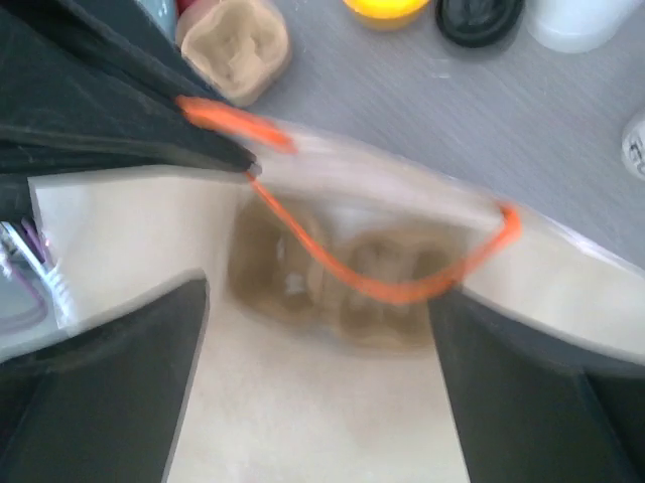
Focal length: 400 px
the spot at pixel 531,205 camera depth - 0.415 metres
the spot at pixel 288,271 camera depth - 0.428 metres
the spot at pixel 595,20 camera depth - 0.385 metres
the spot at pixel 366,129 camera depth - 0.445 metres
the spot at pixel 562,344 camera depth - 0.084 metres
